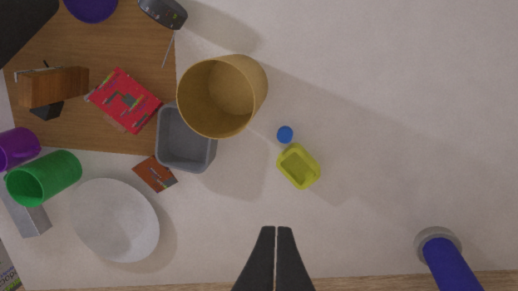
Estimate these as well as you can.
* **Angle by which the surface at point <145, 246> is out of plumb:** 66°
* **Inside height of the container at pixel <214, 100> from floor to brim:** 14.3 centimeters
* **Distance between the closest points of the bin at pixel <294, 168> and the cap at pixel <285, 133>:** 1.0 centimeters
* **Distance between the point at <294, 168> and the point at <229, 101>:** 19.5 centimeters
